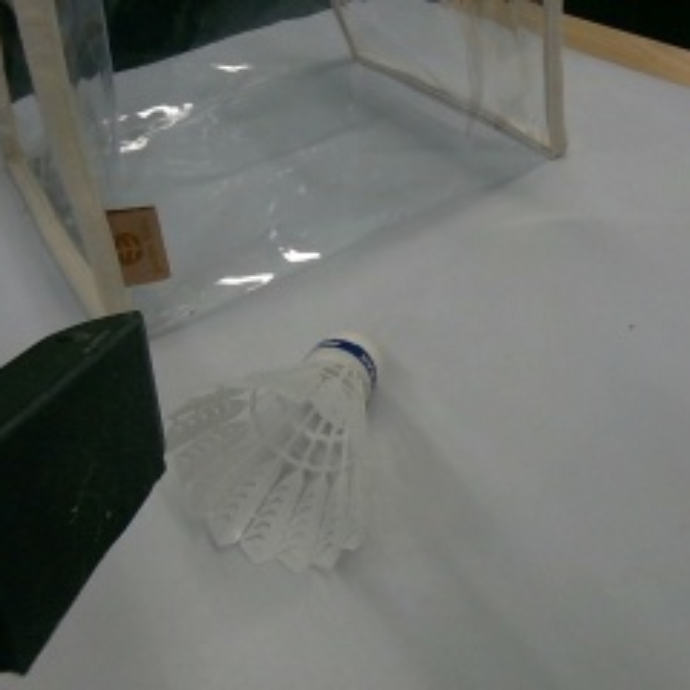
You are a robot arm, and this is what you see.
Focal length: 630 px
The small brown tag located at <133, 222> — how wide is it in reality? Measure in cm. 1.6 cm
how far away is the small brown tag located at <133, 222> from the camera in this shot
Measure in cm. 22.9 cm
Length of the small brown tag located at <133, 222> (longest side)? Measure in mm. 30 mm
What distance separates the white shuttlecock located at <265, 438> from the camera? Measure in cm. 21.9 cm
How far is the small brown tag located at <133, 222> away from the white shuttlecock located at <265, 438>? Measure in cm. 9.4 cm
